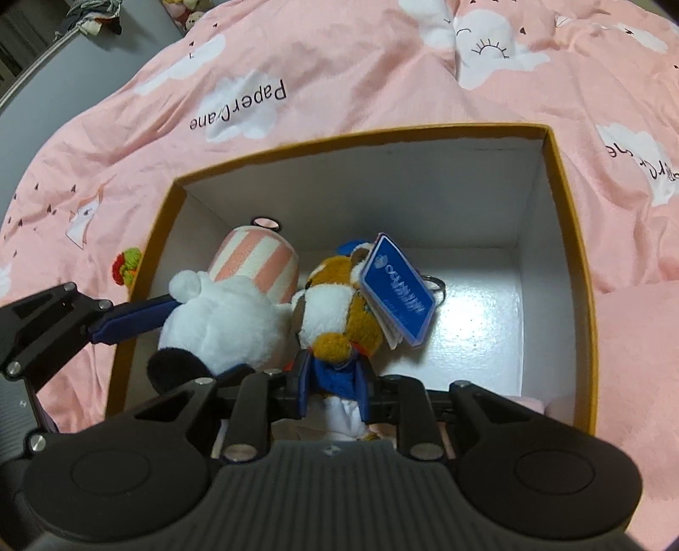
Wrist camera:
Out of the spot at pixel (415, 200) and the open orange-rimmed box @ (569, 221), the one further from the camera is the spot at pixel (415, 200).
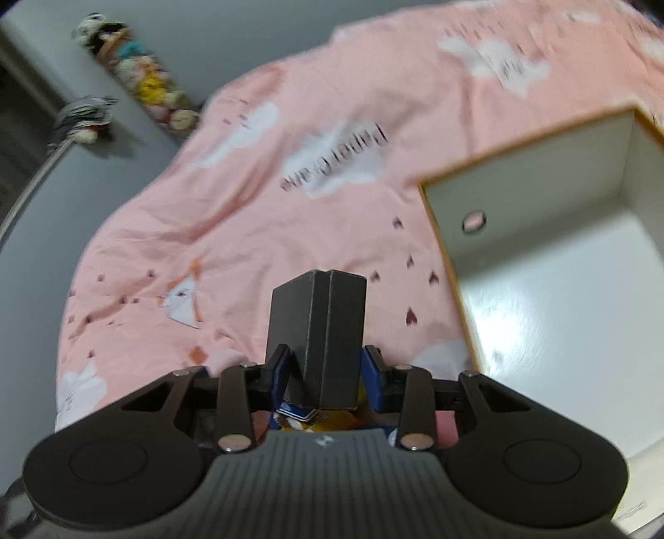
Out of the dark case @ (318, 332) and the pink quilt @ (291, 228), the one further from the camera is the pink quilt.
